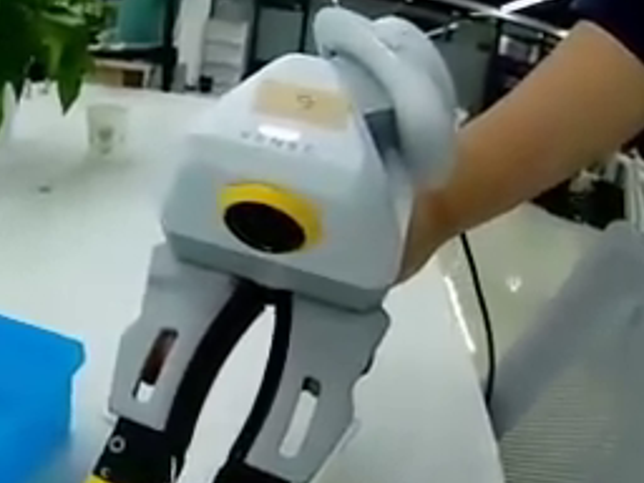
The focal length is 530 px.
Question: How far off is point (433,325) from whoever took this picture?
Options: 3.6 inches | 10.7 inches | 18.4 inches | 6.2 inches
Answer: 18.4 inches

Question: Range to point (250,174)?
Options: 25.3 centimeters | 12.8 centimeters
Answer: 12.8 centimeters

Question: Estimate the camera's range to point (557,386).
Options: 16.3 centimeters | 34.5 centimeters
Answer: 34.5 centimeters

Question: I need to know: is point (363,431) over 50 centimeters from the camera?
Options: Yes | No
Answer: No

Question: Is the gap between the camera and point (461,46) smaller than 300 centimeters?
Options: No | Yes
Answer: No

